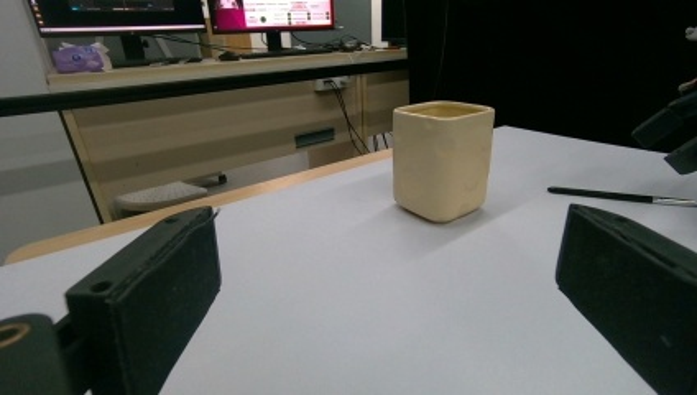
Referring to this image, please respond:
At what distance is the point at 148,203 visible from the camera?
5.719 feet

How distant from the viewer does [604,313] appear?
7.7 cm

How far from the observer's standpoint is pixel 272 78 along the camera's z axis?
1182mm

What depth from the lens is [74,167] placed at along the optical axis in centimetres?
116.7

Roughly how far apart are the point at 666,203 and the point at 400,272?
1.051 feet

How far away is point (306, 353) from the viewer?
22.5 cm

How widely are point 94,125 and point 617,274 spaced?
1.452 metres

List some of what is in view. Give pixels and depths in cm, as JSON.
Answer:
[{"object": "cup", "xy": [444, 162], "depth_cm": 33.4}, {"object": "brush", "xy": [607, 196], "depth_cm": 40.2}]

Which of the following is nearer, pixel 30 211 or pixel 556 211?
pixel 556 211

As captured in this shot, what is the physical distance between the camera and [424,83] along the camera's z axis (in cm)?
145.6

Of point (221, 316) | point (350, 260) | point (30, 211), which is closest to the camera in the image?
point (221, 316)

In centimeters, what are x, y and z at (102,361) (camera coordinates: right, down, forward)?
(-3.9, 2.6, 5.6)

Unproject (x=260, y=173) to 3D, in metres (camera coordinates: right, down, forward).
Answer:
(-0.555, -0.150, 2.241)

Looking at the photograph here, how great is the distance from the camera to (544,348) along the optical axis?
8.58 inches

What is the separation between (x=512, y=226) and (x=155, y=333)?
356mm

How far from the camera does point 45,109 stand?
2.793 ft

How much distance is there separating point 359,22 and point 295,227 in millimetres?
2998

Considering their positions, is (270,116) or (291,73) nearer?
(291,73)
